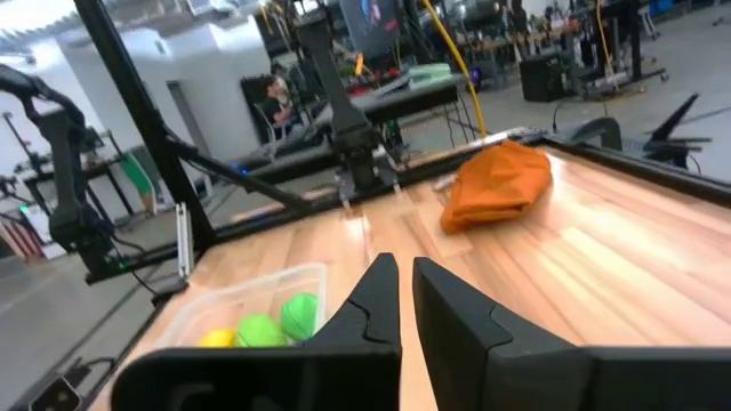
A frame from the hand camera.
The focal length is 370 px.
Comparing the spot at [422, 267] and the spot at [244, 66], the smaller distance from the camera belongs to the spot at [422, 267].
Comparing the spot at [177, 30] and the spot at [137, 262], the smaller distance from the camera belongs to the spot at [137, 262].
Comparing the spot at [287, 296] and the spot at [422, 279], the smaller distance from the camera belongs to the spot at [422, 279].
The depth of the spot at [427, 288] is 8.5 cm.
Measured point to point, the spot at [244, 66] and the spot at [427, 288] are 536.9 cm apart.
